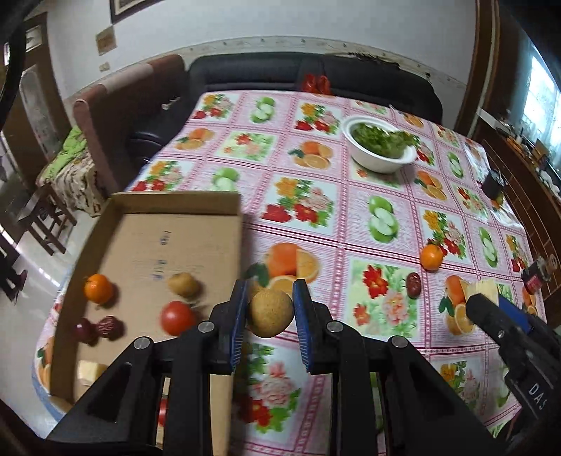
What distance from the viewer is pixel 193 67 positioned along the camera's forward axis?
117.2 cm

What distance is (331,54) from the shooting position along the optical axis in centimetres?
110.6

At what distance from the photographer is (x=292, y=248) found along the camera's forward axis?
0.26 metres

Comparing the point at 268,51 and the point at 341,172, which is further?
the point at 268,51

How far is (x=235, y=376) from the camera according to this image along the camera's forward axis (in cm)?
16.5

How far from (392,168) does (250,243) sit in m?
0.27

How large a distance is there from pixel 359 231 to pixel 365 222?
0.062 feet

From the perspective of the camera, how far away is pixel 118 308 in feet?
0.63

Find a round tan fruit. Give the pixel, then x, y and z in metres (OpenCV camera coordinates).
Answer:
[270,314], at (0.000, 0.043, 0.106)

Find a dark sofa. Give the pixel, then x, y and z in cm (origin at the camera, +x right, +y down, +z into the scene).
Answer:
(309, 69), at (24.6, -100.7, 106.6)

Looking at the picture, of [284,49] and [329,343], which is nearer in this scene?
[329,343]

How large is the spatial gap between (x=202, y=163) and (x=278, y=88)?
3.795 ft

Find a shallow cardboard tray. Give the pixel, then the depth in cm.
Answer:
(182, 207), 27.5 cm

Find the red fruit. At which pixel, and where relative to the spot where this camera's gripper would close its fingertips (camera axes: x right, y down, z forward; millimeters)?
(414, 285), offset (165, 28, 70)

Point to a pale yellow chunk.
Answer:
[89, 372]

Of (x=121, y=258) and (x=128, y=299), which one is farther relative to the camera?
(x=121, y=258)

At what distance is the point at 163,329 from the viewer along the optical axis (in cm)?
16.8

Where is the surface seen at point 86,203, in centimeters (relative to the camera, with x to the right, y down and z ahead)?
(-148.1, -21.1, 127.4)

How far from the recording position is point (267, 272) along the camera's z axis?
23.6 centimetres

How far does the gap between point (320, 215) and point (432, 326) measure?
20.9 centimetres

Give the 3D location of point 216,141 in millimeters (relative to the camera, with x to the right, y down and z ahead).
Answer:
(-107, -179, 403)

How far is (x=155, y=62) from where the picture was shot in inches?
40.31

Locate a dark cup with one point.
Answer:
[494,182]
